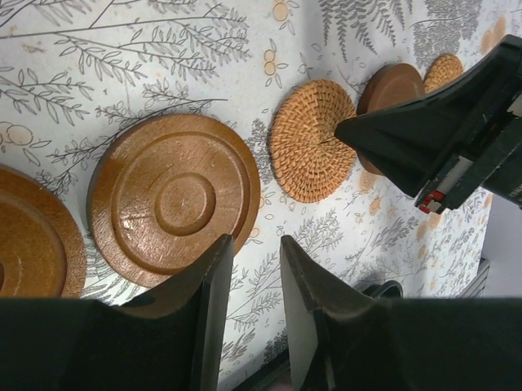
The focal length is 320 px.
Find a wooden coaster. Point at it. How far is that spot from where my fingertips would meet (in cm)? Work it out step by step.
Where the fingertips would meet: at (255, 239), depth ≈ 14.9 cm
Wooden coaster: at (174, 185), depth ≈ 18.9 cm
Forward = object depth − fingertip depth = 18.9 − 14.9 = 4.0 cm
Right of the fingertips ≈ -4.9 cm
Down from the fingertips ≈ -2.7 cm
Total distance = √(forward² + right² + down²) = √(4.0² + (-4.9)² + (-2.7)²) = 6.9 cm
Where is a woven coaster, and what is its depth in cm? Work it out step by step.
Pixel: (312, 162)
Edge pixels: (312, 81), (312, 202)
Size in pixels = 202 − 81 = 121 px
Physical size ≈ 9.6 cm
Distance from the camera = focal length × physical size ÷ size in pixels = 320 × 9.6 ÷ 121 = 25.4 cm
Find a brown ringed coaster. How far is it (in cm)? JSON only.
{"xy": [395, 85], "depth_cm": 29.5}
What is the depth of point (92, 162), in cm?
16.3
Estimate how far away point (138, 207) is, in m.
0.176
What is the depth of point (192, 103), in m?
0.189
